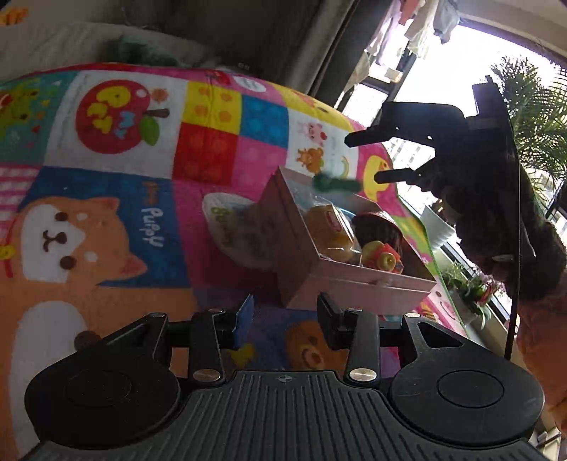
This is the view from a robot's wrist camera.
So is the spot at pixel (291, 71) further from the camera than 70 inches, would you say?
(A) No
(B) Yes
(A) No
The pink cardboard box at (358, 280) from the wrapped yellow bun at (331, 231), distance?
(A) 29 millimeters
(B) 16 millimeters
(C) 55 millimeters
(C) 55 millimeters
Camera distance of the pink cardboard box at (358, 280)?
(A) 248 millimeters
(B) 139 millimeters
(A) 248 millimeters
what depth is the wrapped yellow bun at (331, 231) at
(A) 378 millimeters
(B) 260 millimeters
(B) 260 millimeters
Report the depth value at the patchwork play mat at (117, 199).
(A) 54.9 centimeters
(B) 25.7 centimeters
(B) 25.7 centimeters
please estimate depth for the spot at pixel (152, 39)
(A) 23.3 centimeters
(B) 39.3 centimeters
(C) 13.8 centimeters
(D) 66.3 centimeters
(D) 66.3 centimeters
